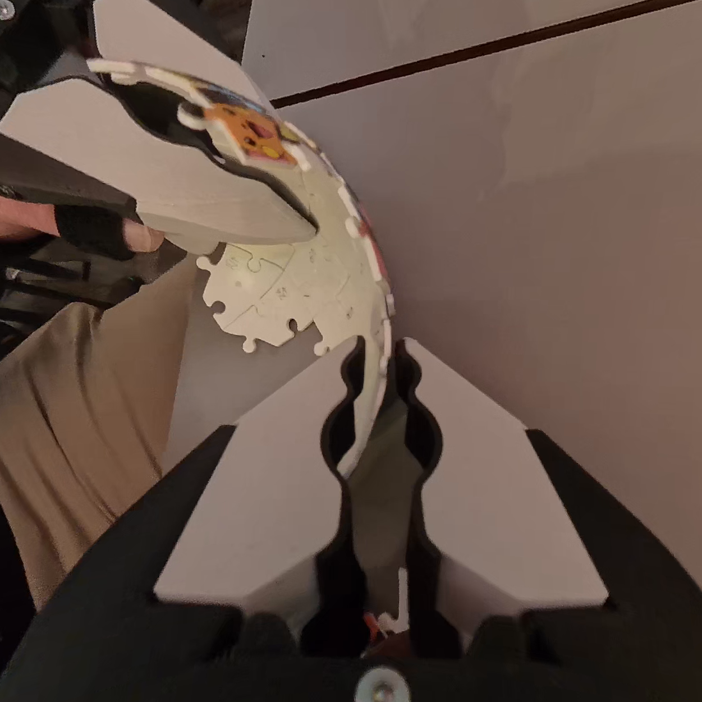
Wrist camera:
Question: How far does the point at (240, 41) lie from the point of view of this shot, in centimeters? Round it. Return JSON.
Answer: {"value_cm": 147}

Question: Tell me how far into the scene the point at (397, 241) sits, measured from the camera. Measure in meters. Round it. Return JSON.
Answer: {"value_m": 0.18}

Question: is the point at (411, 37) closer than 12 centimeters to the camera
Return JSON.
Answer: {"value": false}

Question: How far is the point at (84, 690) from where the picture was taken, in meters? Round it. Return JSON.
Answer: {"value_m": 0.05}

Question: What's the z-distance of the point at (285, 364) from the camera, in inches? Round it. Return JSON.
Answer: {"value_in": 8}

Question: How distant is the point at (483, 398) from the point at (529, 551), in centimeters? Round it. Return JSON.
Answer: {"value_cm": 4}

